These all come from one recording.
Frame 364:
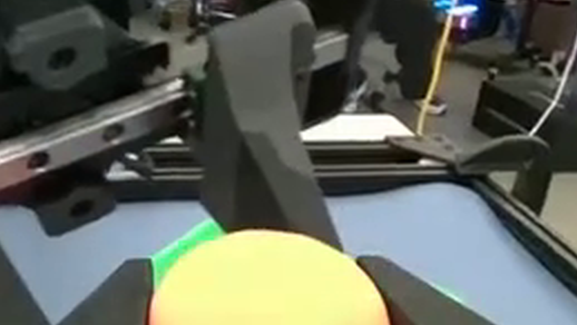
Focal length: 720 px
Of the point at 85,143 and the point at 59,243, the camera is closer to the point at 85,143.
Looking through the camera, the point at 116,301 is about 0.085 m away.
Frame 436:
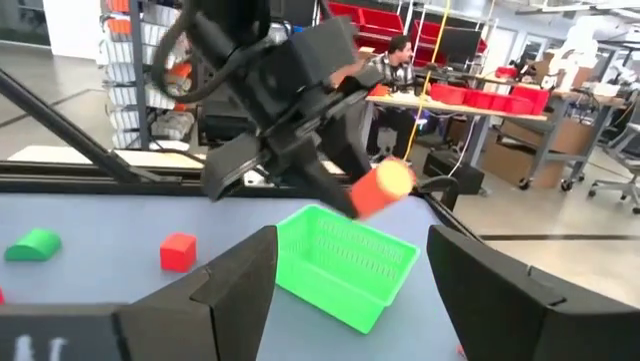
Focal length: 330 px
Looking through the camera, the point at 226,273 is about 0.070 m away.
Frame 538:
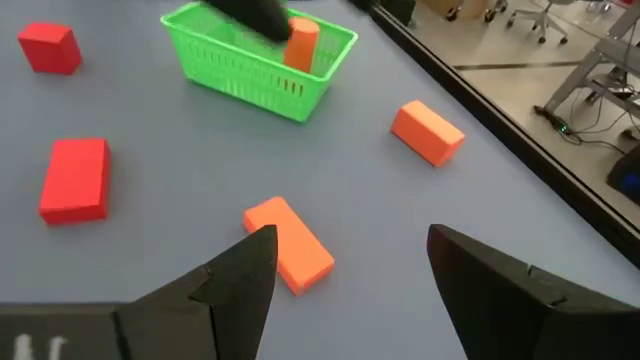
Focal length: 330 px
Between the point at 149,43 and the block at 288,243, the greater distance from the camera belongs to the point at 149,43.
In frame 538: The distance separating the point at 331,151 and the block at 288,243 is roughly 0.110 m.
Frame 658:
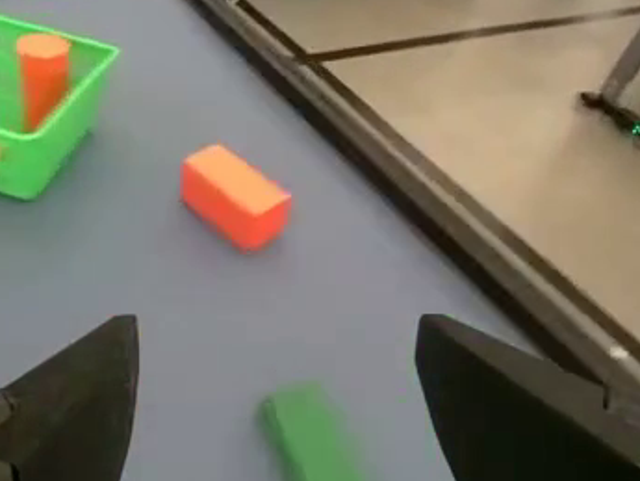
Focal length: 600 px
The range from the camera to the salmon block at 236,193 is 0.327 m.
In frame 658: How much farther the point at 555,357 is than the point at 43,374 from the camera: 0.266 m.
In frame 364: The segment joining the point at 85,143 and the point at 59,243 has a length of 0.326 m.
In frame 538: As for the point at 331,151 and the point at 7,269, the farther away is the point at 331,151.
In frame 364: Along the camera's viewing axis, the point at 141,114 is 0.183 m out.
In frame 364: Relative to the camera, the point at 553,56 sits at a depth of 3.782 m.
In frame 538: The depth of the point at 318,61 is 0.341 m.
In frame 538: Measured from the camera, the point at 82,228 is 0.191 m away.
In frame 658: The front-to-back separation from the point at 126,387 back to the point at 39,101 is 0.254 m.
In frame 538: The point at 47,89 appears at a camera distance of 0.260 m.
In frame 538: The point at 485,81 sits 2.424 m from the camera.
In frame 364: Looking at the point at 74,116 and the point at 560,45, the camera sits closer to the point at 74,116.
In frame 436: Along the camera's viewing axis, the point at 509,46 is 4.456 m out.
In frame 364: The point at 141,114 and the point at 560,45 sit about 3.850 m from each other.
